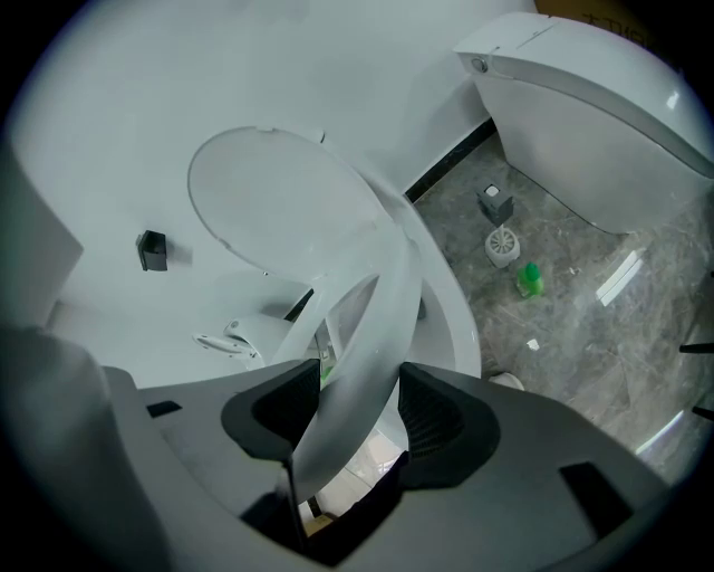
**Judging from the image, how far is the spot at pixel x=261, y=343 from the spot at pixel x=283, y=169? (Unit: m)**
0.930 m

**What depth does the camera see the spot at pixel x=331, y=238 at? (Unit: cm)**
41.3 cm

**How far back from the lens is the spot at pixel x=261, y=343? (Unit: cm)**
87.1 cm

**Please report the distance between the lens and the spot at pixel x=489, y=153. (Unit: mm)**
533 mm

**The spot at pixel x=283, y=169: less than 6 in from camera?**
no

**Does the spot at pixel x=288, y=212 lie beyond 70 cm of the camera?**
no

